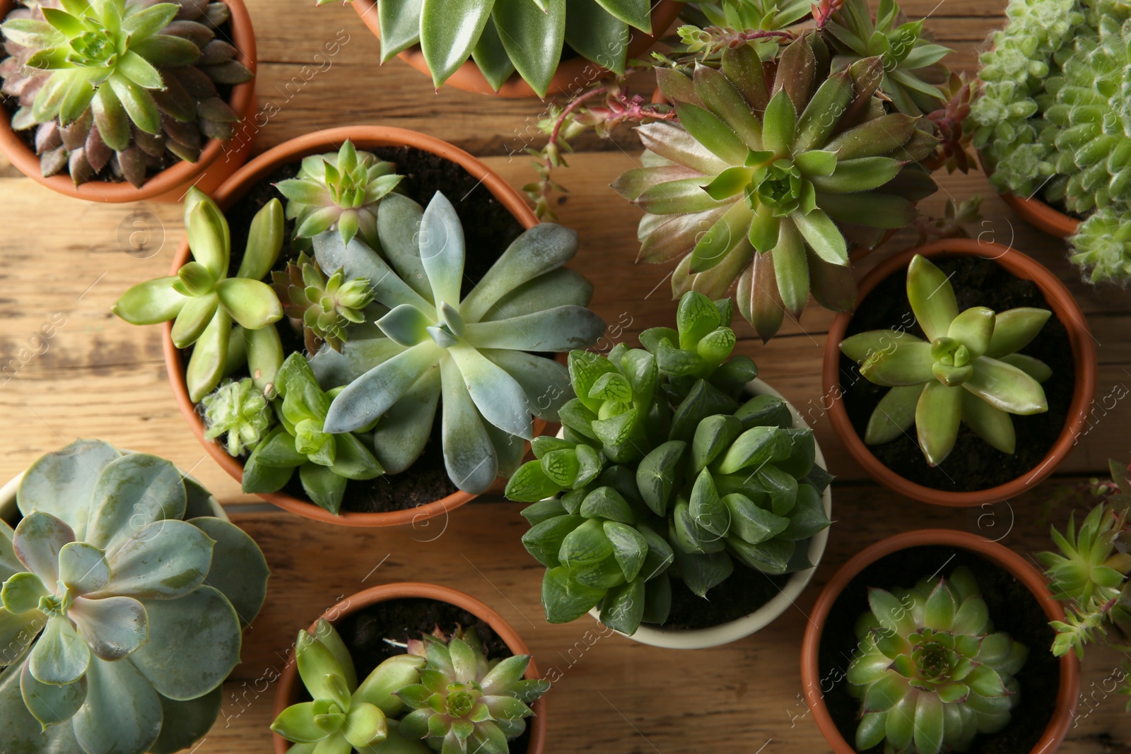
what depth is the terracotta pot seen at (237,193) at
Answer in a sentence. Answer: The camera is separated from the terracotta pot seen at (237,193) by 50.9 cm.
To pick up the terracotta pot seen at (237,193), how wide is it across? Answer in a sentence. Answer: In reality, the terracotta pot seen at (237,193) is 16.1 cm wide.
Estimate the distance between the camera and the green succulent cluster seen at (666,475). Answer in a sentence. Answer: The camera is separated from the green succulent cluster seen at (666,475) by 42.6 cm.
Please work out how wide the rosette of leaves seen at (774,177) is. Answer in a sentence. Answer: Edge to edge, the rosette of leaves seen at (774,177) spans 10.9 cm.
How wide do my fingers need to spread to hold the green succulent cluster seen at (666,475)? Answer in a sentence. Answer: For the green succulent cluster seen at (666,475), the width is 11.2 cm.
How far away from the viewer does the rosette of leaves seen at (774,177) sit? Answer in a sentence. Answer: From where the picture was taken, the rosette of leaves seen at (774,177) is about 43.7 cm away.
